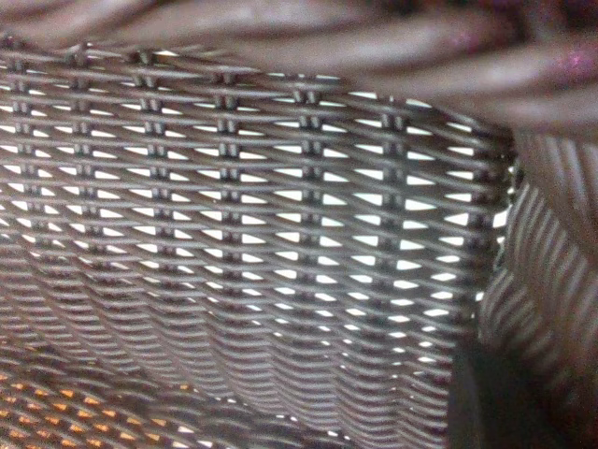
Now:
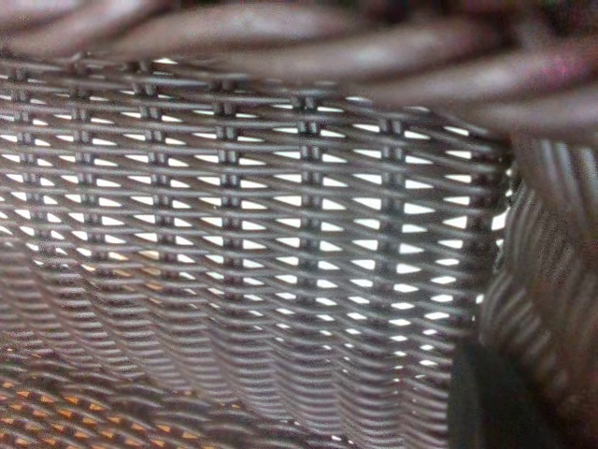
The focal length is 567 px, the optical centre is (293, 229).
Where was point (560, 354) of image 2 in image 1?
on the gripper
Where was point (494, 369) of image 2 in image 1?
on the gripper
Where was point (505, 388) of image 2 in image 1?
on the gripper
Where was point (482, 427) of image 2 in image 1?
on the gripper
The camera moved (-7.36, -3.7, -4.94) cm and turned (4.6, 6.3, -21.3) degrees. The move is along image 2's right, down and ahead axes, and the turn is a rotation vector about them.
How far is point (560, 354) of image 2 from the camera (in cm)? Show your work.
In image 1: it moves with the camera, so can't triangulate
Depth ≈ 10.1 cm
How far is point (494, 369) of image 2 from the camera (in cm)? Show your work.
In image 1: it moves with the camera, so can't triangulate
Depth ≈ 10.8 cm
